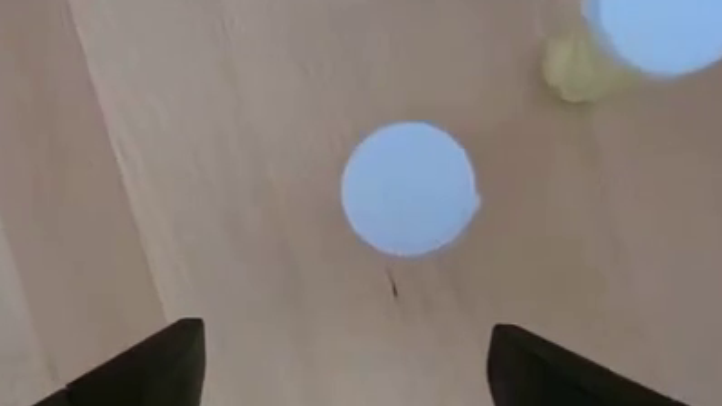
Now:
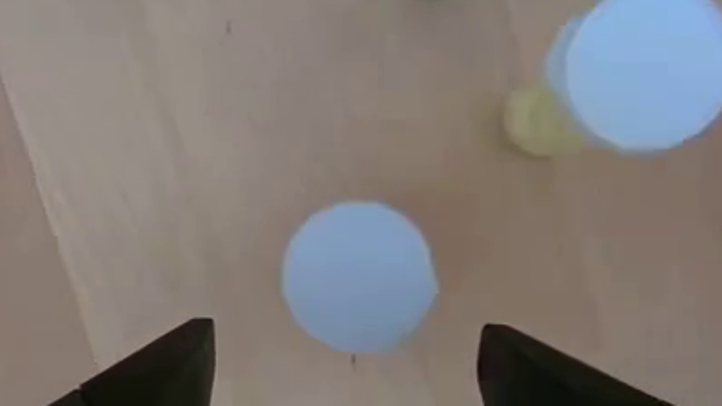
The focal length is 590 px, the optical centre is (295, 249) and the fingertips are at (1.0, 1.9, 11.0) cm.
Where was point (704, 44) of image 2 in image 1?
out of view
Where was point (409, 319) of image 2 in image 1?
[453, 227]
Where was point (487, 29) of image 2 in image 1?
out of view
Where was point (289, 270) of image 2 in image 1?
[345, 187]
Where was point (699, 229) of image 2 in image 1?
out of view
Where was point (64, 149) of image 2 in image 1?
[135, 95]
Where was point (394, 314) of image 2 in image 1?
[439, 223]
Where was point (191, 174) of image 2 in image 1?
[251, 115]
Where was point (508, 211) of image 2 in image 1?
[545, 152]
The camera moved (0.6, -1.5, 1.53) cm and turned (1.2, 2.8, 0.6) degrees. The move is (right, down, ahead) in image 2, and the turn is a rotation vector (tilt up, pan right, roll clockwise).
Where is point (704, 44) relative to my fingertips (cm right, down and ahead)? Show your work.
In image 1: out of view, so can't triangulate
Depth ~ 9.3 cm
Right of the camera = (x - centre x) * depth / focal length = (704 - 295) * 9.3 / 590 = 6.4 cm
Down from the camera = (y - centre y) * depth / focal length = (44 - 249) * 9.3 / 590 = -3.2 cm
Offset = (right, down, depth) - fingertips = (6.4, -3.2, 9.3) - (1.0, 1.9, 11.0) = (5.4, -5.1, -1.7) cm
Would the fingertips close on that exact spot? no
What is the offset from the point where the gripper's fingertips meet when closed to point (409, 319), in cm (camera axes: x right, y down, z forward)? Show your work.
In image 1: (453, 227)
Lens distortion: small
Without the rotation = (453, 227) rotated by (-1.2, -2.8, -0.6) degrees = (422, 238)
Parallax in y = 238 - 319 = -81 px
Pixels from centre = 238 - 249 = -11 px
Depth = (focal length * move down - pixels from centre * move ahead) / parallax = (590 * (-1.5) - (-11) * 1.53) / (-81) = (-885 - (-16.83)) / (-81) = -868.17 / (-81) = 10.7 cm
Right of the camera = (x - centre x) * depth / focal length = (409 - 295) * 10.7 / 590 = 2.1 cm
Down from the camera = (y - centre y) * depth / focal length = (319 - 249) * 10.7 / 590 = 1.3 cm
Offset = (right, down, depth) - fingertips = (2.1, 1.3, 10.7) - (1.0, 1.9, 11.0) = (1.1, -0.6, -0.3) cm
Would the fingertips close on that exact spot? yes
